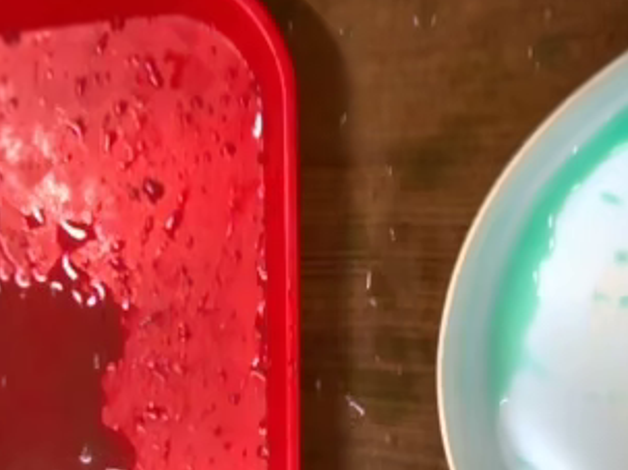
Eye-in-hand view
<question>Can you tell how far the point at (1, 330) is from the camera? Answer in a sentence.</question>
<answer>The estimated depth of the point at (1, 330) from the camera is 9.3 inches.</answer>
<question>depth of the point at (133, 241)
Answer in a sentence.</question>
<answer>In this image, the depth of the point at (133, 241) is roughly 8.7 inches.</answer>
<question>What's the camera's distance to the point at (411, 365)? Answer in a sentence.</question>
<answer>From where the picture was taken, the point at (411, 365) is about 8.2 inches away.</answer>
